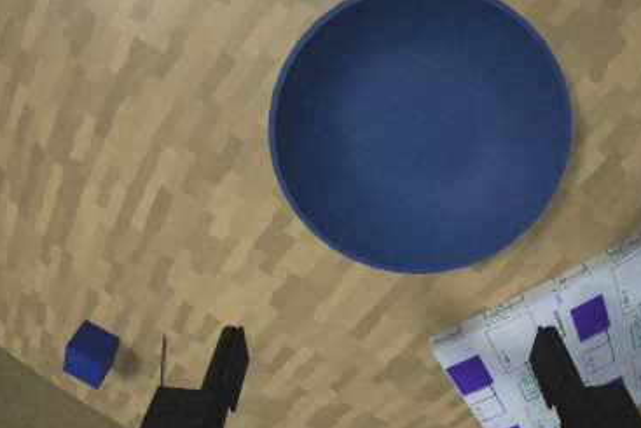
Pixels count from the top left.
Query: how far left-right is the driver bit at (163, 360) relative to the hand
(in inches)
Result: left: 6.1 inches
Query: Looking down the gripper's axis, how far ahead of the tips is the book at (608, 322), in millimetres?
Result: 105 millimetres
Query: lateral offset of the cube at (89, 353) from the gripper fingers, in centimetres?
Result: left: 19.9 centimetres
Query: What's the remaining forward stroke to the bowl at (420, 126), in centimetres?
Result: 11.6 centimetres
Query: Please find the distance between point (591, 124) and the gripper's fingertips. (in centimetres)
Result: 17.3 centimetres
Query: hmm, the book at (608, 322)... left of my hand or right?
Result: right
